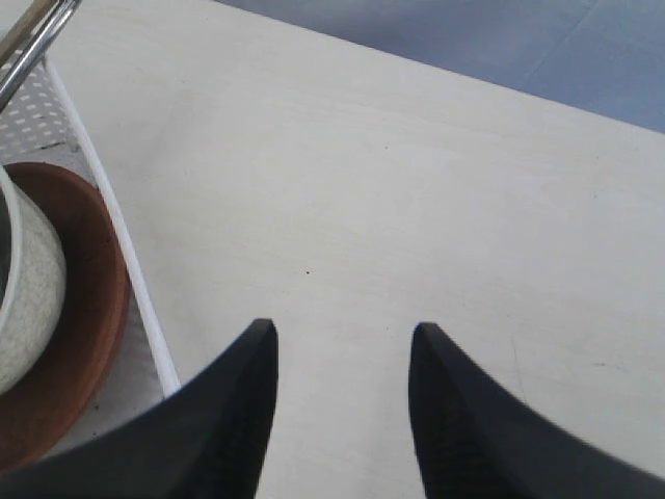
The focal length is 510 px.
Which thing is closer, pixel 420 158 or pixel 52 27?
pixel 52 27

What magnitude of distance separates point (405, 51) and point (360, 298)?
0.496 metres

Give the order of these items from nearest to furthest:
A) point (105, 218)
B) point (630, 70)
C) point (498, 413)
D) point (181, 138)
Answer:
point (498, 413)
point (105, 218)
point (181, 138)
point (630, 70)

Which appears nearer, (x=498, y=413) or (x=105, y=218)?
(x=498, y=413)

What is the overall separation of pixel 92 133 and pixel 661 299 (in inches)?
14.49

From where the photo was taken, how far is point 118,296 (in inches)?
8.75

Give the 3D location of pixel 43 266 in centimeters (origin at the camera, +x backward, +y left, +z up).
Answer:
(-19.9, 11.1, -1.4)

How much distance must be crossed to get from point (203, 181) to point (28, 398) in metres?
0.150

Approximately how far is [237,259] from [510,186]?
0.602 ft

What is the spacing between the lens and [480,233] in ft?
1.062

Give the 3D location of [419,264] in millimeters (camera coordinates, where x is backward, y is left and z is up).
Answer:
(-312, -53, -22)

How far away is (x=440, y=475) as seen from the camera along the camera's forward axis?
92 mm

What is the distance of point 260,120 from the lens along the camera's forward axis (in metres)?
0.342

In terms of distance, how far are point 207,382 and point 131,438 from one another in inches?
0.75

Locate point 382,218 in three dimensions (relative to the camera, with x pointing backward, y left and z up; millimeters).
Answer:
(-321, -32, 7)

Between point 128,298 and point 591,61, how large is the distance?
0.596m

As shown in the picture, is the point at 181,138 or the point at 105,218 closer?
the point at 105,218

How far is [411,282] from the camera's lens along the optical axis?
0.307m

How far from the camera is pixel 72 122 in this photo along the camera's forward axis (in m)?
0.234

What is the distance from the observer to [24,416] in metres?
0.224

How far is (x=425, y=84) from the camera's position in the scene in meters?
0.366

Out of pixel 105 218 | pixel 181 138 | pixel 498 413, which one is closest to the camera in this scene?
pixel 498 413

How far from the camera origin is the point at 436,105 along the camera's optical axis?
1.180ft
